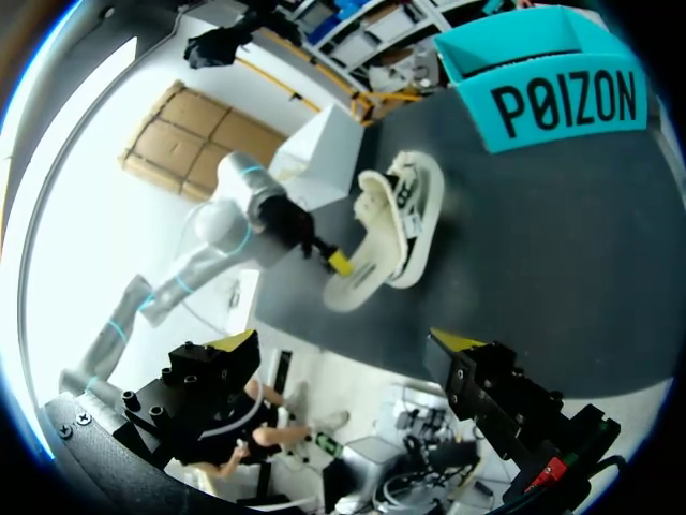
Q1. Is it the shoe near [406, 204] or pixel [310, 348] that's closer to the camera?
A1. shoe near [406, 204]

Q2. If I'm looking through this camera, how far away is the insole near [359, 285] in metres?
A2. 0.326

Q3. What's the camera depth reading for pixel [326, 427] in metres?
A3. 1.135

